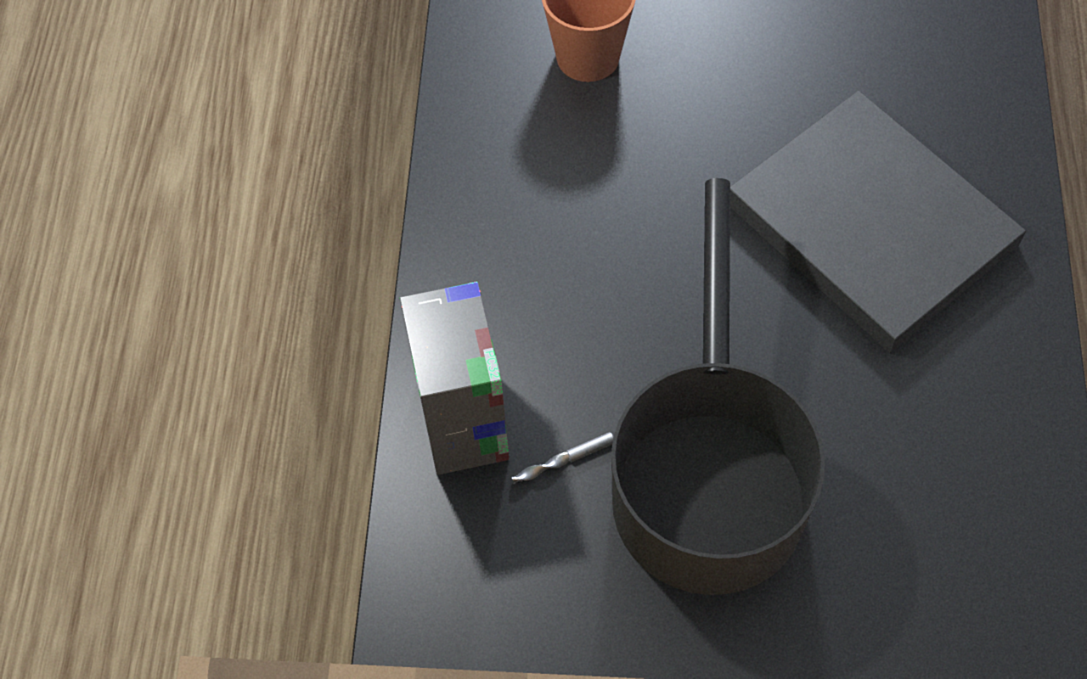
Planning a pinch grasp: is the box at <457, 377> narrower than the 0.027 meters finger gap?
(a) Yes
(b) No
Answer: b
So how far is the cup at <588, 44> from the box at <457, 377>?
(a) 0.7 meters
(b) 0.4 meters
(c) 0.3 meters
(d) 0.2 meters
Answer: b
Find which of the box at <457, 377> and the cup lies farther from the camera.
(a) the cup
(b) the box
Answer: a
